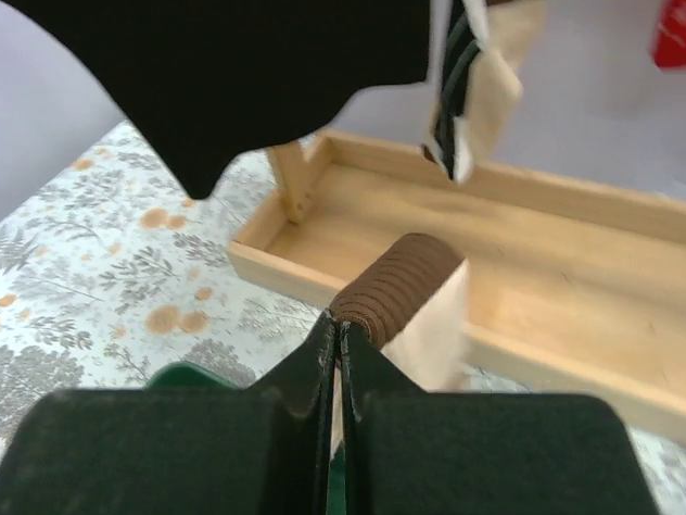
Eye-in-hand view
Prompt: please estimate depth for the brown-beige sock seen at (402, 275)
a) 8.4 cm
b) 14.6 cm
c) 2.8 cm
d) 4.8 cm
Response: b) 14.6 cm

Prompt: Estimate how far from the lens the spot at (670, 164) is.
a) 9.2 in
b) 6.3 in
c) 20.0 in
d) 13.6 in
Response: c) 20.0 in

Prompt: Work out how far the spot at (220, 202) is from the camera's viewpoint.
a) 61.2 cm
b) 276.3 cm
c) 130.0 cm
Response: a) 61.2 cm

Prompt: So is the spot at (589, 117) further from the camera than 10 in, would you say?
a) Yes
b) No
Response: a) Yes

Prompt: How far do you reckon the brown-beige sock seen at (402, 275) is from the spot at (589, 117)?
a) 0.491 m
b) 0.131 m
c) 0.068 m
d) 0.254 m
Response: a) 0.491 m

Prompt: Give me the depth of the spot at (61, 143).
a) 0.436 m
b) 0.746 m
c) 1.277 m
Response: b) 0.746 m

